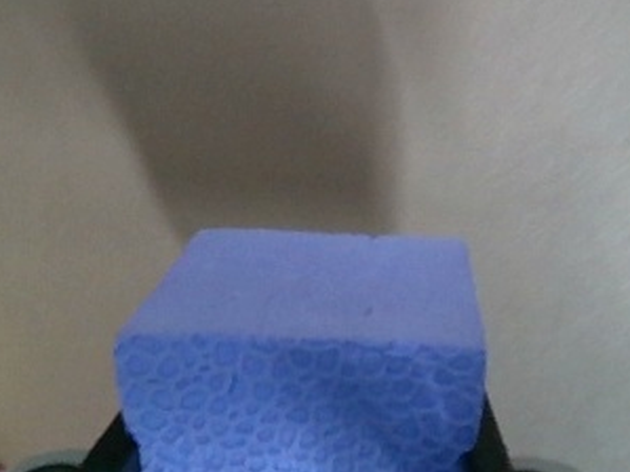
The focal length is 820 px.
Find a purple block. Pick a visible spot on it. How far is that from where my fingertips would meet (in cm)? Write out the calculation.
Where the fingertips would meet: pixel (313, 439), depth ~ 16.4 cm
Purple block: pixel (300, 374), depth ~ 13.0 cm
Forward = object depth - fingertip depth = 13.0 - 16.4 = -3.4 cm
Right of the fingertips ~ 0.0 cm
Down from the fingertips ~ -2.4 cm
Distance = sqrt(forward**2 + right**2 + down**2) = sqrt((-3.4)**2 + 0.0**2 + (-2.4)**2) = 4.2 cm
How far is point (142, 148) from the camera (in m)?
0.23
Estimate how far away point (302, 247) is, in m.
0.17
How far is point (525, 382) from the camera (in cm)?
24.9
